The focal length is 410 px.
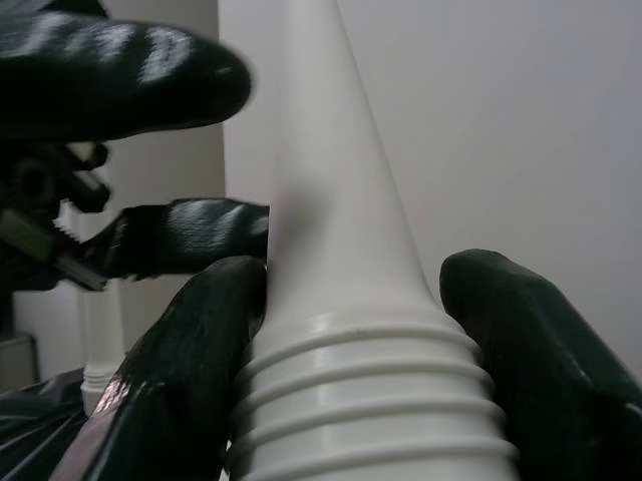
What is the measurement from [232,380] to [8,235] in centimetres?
8.8

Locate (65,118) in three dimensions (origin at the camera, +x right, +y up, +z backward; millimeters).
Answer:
(-55, 25, -86)

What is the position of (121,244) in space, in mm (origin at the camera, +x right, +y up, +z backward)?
(-67, -3, -135)

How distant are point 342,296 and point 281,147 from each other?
0.049m

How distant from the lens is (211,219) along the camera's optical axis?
13.0cm

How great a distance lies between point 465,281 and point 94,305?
0.499 metres

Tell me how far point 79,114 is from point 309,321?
2.58 inches

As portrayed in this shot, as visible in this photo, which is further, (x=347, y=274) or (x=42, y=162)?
(x=42, y=162)

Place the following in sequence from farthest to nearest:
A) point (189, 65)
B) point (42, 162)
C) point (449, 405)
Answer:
point (42, 162), point (189, 65), point (449, 405)

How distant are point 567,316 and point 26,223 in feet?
0.441

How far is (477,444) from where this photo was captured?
0.057 m

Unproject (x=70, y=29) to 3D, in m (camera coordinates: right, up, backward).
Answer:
(-0.052, 0.042, -0.083)

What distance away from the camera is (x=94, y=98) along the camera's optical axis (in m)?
0.083

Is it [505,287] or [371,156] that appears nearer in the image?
[505,287]

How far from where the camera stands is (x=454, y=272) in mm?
90

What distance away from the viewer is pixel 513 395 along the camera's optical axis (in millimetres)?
65

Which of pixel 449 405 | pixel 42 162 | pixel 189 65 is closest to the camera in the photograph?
pixel 449 405

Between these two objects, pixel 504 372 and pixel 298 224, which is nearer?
pixel 504 372

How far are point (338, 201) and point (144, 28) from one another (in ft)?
0.178

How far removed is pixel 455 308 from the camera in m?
0.088

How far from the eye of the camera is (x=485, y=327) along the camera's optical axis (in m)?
0.075

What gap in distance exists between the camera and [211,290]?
7.4cm

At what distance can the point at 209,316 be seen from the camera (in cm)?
6.8
